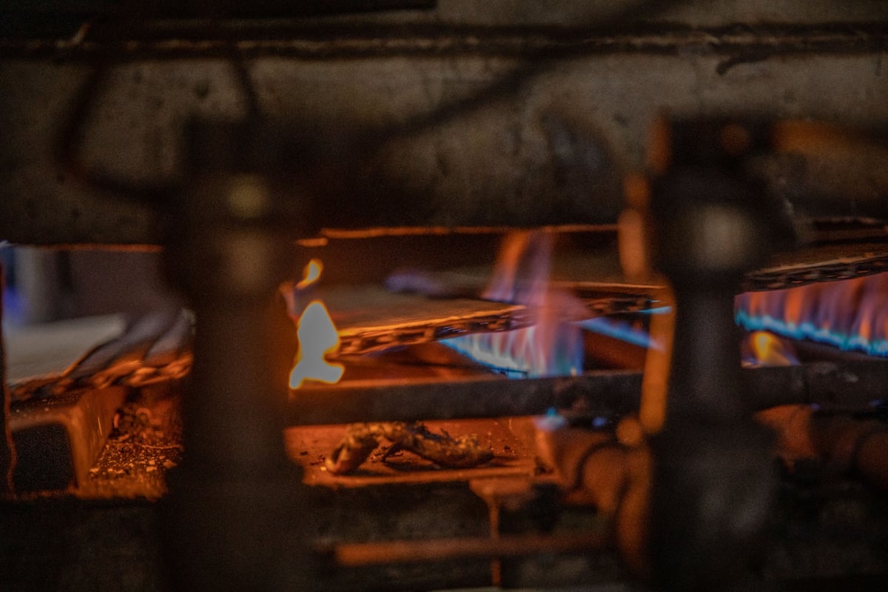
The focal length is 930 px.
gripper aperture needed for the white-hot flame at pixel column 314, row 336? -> Looks like 2.5 centimeters.
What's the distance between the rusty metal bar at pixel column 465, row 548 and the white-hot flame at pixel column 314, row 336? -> approx 17.5 centimeters
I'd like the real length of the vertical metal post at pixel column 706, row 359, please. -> It measures roughly 20.7 centimeters.
